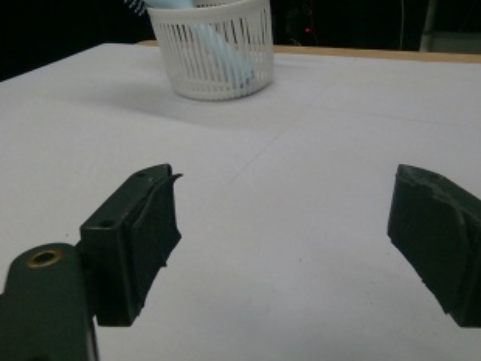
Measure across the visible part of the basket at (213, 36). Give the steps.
True size ~ 11.9 cm
Edges: (160, 50), (271, 42)
Apparent size = sqrt((271 - 160)**2 + (50 - 42)**2) = 111 px
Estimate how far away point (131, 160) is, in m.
0.28
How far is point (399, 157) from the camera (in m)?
0.24
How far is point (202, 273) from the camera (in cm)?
17.8
